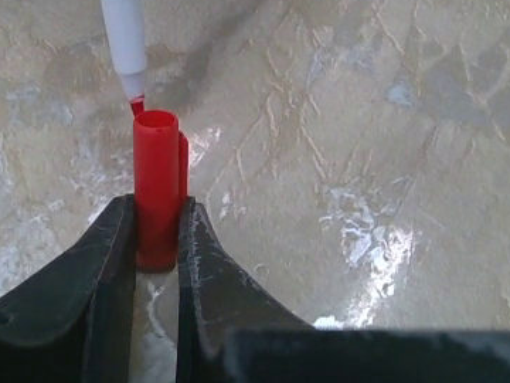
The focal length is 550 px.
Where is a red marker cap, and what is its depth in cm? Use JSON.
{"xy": [160, 146], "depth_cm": 12.9}
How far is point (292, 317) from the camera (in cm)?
8.8
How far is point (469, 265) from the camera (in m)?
0.155
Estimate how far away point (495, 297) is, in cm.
15.1
